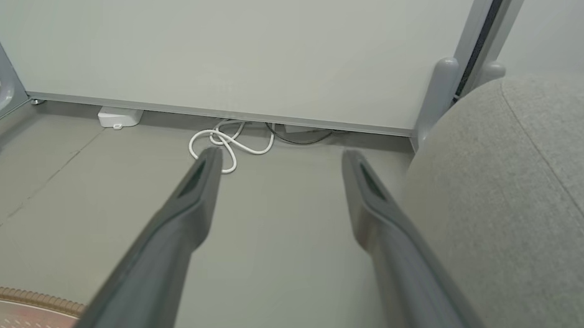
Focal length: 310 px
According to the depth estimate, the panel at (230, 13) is 524 mm from the camera.
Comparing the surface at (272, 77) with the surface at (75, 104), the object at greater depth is the surface at (75, 104).
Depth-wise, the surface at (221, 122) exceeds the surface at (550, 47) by 279 mm.
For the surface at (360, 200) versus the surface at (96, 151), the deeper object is the surface at (96, 151).
